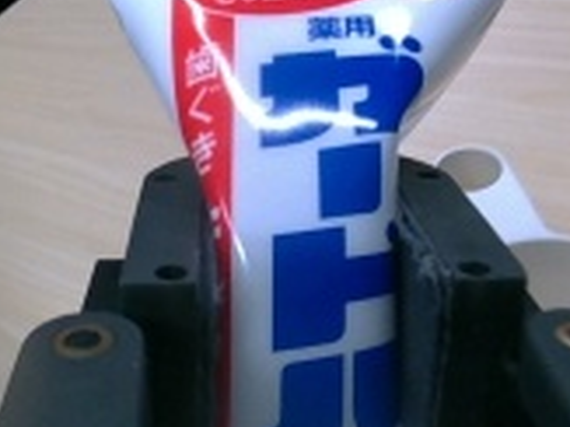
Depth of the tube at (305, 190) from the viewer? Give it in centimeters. 9
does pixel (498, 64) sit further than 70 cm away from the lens No
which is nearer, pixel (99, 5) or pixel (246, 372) pixel (246, 372)
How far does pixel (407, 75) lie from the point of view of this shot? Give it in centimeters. 9
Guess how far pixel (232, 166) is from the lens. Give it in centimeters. 9
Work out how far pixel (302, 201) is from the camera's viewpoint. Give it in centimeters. 9
